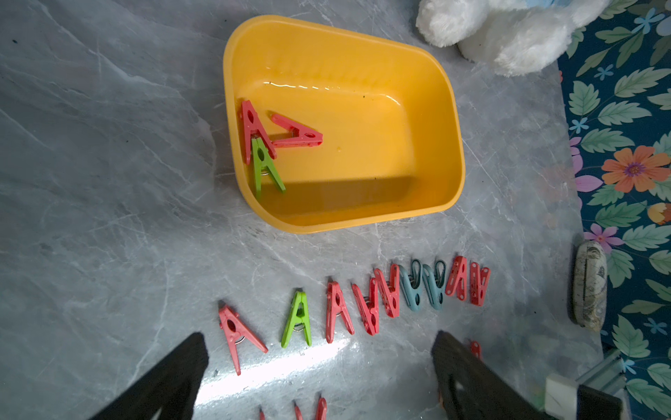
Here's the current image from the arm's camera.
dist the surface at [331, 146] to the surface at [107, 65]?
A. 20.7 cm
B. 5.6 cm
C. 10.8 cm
A
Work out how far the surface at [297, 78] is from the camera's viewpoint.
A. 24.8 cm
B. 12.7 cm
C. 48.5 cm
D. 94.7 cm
A
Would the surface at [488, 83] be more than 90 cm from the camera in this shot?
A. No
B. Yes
A
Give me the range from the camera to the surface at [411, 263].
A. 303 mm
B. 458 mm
A
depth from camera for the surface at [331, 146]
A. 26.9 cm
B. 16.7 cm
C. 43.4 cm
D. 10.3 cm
A
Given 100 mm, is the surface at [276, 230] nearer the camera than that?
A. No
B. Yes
A
